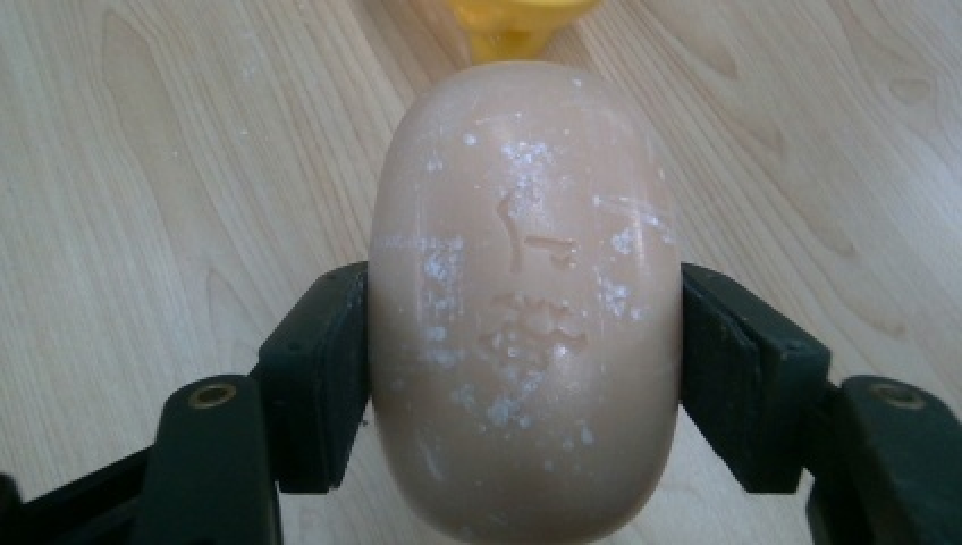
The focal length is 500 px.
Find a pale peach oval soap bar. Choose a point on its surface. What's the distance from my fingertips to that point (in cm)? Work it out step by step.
Where the fingertips would meet: pixel (519, 300), depth ~ 11.2 cm
Pale peach oval soap bar: pixel (525, 273), depth ~ 7.6 cm
Forward = object depth - fingertip depth = 7.6 - 11.2 = -3.6 cm
Right of the fingertips ~ -0.2 cm
Down from the fingertips ~ -0.6 cm
Total distance = sqrt(forward**2 + right**2 + down**2) = sqrt((-3.6)**2 + (-0.2)**2 + (-0.6)**2) = 3.7 cm
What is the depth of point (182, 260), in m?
0.193
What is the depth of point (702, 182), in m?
0.192
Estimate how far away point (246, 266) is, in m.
0.192
